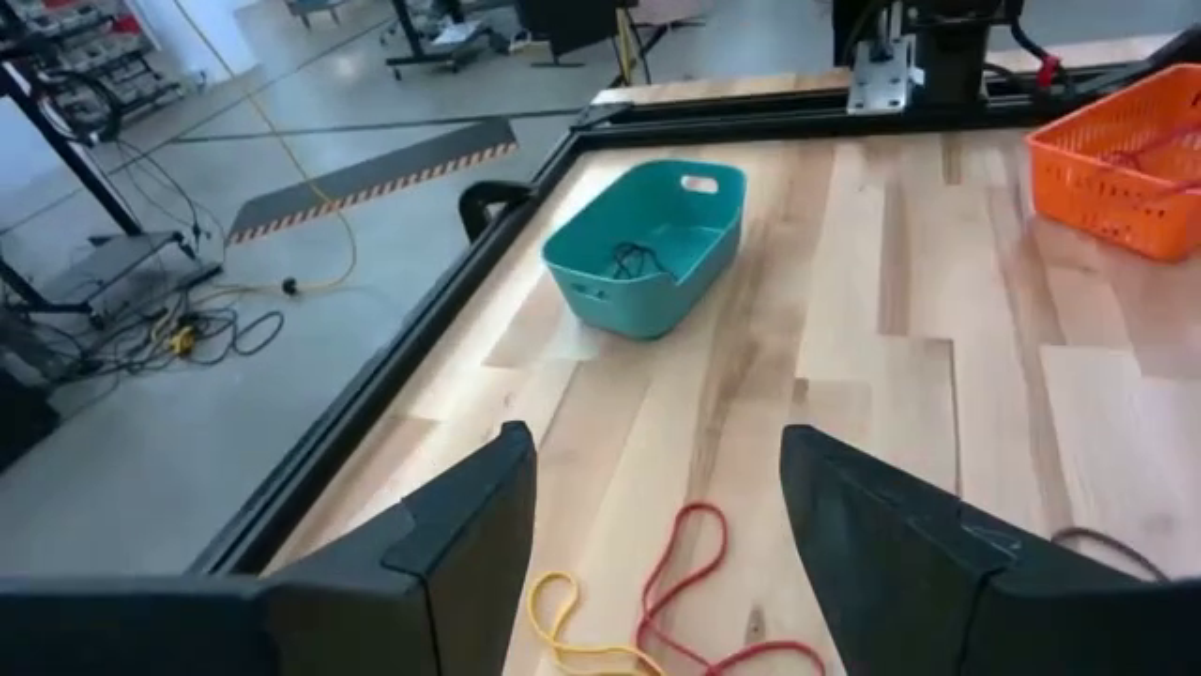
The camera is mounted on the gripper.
Estimate, in the real 3D scene, the distance from the teal basket @ (635, 256) to the orange basket @ (1111, 190). I need it in inches. Just the number.
12.4
Nearer to camera: the teal basket @ (635, 256), or the orange basket @ (1111, 190)?
orange basket
Let's figure out how wide the teal basket @ (635, 256) is. I need it in inches. Just the number.
6.4
